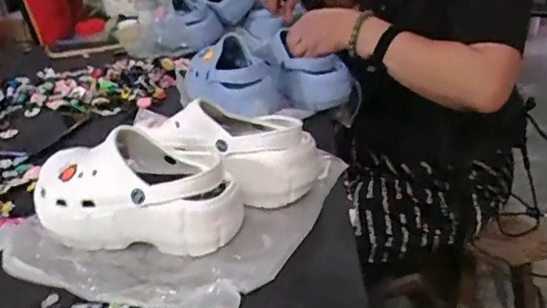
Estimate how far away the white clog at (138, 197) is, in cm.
57.3
